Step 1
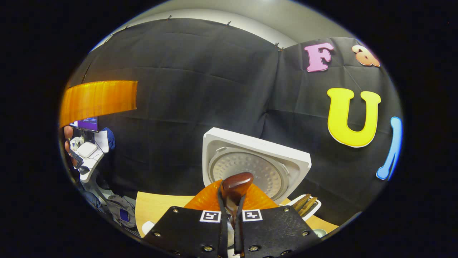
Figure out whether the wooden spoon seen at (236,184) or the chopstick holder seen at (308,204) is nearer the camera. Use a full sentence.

The nearer to the camera, of the chopstick holder seen at (308,204) and the wooden spoon seen at (236,184), is the wooden spoon.

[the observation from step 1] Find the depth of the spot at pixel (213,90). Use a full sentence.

The spot at pixel (213,90) appears at a camera distance of 78.7 cm.

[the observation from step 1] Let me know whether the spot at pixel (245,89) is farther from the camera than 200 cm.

no

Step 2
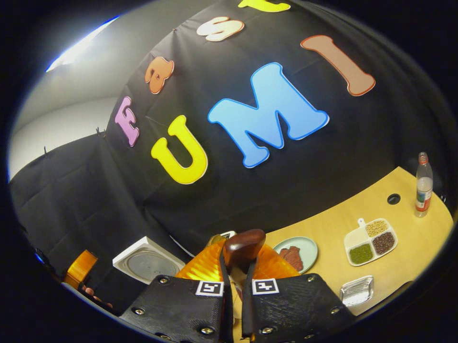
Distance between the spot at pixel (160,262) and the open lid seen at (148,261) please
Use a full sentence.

The straight-line distance between the spot at pixel (160,262) and the open lid seen at (148,261) is 4.2 cm.

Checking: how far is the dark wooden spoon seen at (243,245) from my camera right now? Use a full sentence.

From the viewpoint of this photo, the dark wooden spoon seen at (243,245) is 9.0 cm away.

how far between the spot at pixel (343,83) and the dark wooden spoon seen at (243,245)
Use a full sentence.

The real-world distance between the spot at pixel (343,83) and the dark wooden spoon seen at (243,245) is approximately 55.1 cm.

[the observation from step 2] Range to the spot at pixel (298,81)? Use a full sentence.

Along the camera's viewing axis, the spot at pixel (298,81) is 36.5 cm out.

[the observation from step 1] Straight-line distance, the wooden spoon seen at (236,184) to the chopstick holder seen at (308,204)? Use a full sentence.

distance from the wooden spoon seen at (236,184) to the chopstick holder seen at (308,204) is roughly 34.5 cm

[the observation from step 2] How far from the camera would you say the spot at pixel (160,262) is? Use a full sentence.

Along the camera's viewing axis, the spot at pixel (160,262) is 38.4 cm out.

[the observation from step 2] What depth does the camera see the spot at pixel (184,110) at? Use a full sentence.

The spot at pixel (184,110) has a depth from the camera of 57.7 cm.

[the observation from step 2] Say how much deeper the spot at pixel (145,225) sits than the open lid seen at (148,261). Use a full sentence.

The depth gap between the open lid seen at (148,261) and the farther spot at pixel (145,225) is 47.3 cm.

